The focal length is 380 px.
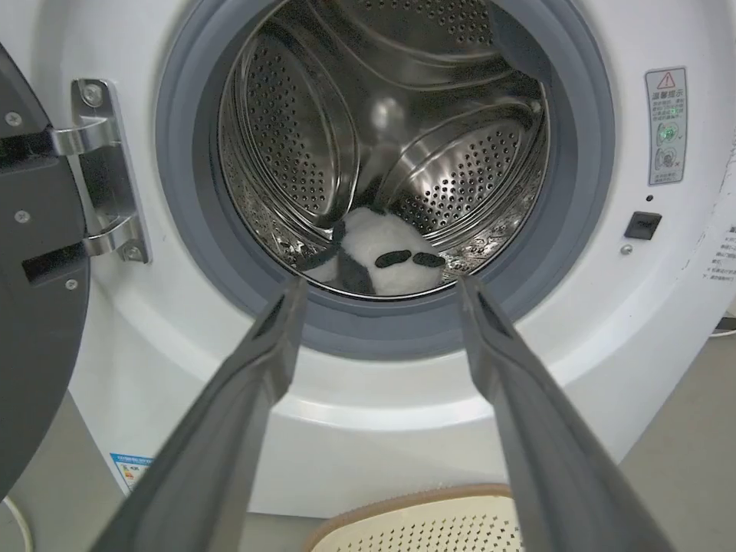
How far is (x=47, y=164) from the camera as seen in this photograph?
0.23 metres

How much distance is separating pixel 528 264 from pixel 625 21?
7.29 inches

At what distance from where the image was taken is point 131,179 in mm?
286

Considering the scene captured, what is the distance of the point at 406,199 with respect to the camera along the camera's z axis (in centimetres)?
67.8

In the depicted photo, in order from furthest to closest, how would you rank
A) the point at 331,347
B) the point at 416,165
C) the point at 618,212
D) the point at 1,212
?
the point at 416,165, the point at 331,347, the point at 618,212, the point at 1,212

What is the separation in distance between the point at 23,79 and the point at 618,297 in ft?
1.51

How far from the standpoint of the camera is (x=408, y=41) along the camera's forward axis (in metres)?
0.55

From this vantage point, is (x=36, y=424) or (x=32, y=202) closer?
(x=32, y=202)

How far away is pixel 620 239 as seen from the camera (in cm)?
29.0

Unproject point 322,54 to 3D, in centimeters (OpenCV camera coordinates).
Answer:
(-7.4, -34.8, 57.6)

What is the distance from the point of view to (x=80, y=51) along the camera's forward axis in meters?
0.25

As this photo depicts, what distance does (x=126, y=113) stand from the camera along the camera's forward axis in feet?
0.87

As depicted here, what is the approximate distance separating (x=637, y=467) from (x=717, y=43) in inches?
26.87

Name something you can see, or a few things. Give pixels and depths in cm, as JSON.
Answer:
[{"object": "warning sticker", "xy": [665, 126], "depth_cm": 24.2}]

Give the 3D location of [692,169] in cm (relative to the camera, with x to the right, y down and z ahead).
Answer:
(23.8, -7.8, 25.4)

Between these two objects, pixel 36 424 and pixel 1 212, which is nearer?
pixel 1 212

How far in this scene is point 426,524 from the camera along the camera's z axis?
0.44 meters

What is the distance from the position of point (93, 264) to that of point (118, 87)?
0.14 m
